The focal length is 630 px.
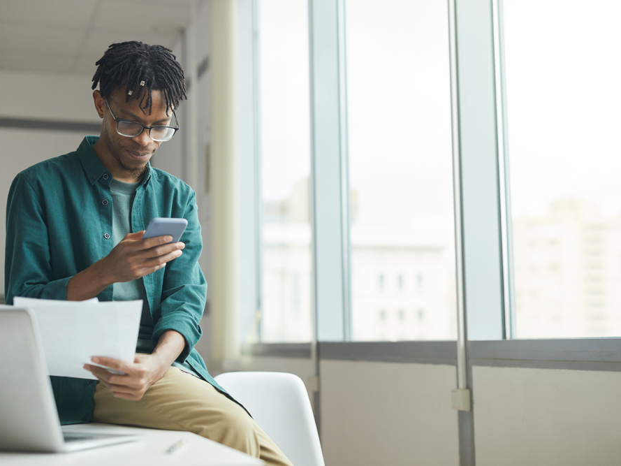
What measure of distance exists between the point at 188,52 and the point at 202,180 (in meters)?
1.07

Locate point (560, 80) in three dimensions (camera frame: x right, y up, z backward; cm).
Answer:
(72, 44, -183)

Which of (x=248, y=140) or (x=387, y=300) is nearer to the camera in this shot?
(x=387, y=300)

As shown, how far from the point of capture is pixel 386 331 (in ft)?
9.98

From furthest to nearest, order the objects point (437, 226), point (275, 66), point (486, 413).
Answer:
1. point (275, 66)
2. point (437, 226)
3. point (486, 413)

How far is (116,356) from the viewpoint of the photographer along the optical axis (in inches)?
37.0

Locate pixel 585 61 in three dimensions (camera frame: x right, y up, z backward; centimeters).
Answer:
(76, 47, -175)

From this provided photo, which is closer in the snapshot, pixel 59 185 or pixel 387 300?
pixel 59 185

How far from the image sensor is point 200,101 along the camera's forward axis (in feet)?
14.4

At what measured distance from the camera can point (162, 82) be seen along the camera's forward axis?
4.36ft

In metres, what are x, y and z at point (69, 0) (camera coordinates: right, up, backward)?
(-1.66, 1.60, -4.37)

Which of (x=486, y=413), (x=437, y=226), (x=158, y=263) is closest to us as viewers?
(x=158, y=263)

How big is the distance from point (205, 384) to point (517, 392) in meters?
0.91

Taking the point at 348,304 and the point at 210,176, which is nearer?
the point at 348,304

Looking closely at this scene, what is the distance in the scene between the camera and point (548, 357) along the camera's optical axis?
1608 millimetres

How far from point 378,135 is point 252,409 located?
169 cm

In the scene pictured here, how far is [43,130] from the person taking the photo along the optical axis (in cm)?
562

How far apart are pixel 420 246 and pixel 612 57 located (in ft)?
4.50

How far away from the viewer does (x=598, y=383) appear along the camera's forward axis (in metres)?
1.47

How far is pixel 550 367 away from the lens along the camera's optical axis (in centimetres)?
160

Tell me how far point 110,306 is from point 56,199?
508 mm

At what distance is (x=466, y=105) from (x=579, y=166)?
411mm

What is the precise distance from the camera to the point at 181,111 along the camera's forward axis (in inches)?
186
